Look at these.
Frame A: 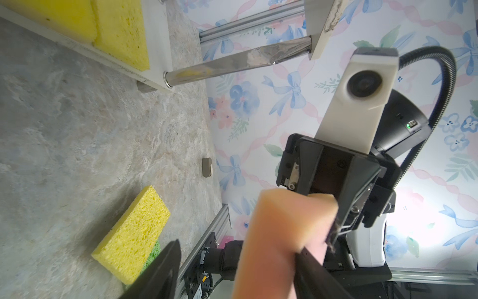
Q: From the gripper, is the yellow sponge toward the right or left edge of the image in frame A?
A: left
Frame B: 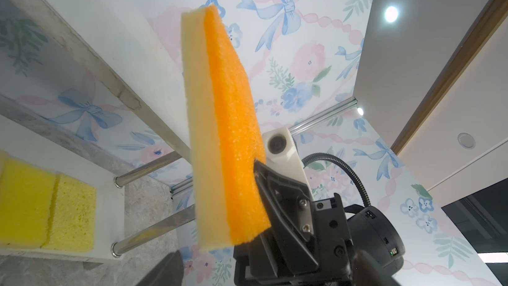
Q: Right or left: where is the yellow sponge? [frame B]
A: left
